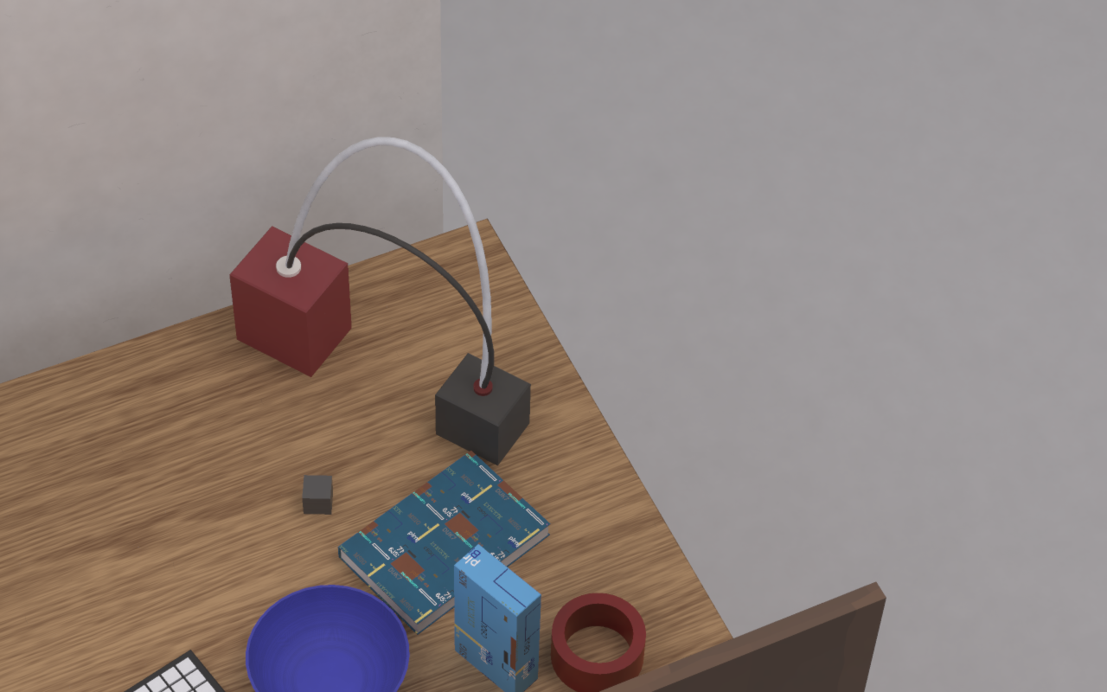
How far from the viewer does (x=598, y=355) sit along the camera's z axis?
4004mm

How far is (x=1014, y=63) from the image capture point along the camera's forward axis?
4.395 m

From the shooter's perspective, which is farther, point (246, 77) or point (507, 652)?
point (246, 77)

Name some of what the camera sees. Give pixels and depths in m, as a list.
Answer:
- box (496, 620): 2.821 m
- book (439, 536): 3.017 m

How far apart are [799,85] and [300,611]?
68.06 inches

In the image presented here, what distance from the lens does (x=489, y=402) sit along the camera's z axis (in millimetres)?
3060

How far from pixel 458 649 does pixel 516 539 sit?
15.2cm

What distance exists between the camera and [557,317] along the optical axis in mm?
4046

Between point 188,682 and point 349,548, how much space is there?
24.1cm

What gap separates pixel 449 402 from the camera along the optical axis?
3.063 m

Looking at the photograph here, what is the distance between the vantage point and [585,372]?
3.984 meters

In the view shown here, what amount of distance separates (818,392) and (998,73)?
741mm

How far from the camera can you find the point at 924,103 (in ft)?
14.224

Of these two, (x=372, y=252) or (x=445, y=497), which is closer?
(x=445, y=497)

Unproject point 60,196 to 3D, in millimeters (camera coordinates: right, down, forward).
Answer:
(-598, -181, 3216)

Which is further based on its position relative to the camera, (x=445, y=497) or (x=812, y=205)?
(x=812, y=205)

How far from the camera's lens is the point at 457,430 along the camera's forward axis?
309.7 cm

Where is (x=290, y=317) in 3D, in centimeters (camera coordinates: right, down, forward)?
(-30.8, -3.3, 310.4)
